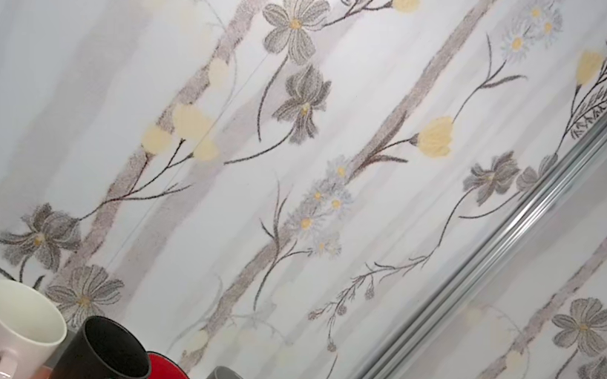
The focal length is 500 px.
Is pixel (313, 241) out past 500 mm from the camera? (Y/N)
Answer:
Y
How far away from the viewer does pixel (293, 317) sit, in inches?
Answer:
35.7 in
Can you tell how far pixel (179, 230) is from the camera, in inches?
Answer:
29.1 in
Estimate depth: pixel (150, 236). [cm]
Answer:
72.1 cm
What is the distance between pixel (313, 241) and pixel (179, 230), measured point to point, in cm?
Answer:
24.0 cm
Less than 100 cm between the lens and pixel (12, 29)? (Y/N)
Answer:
Y
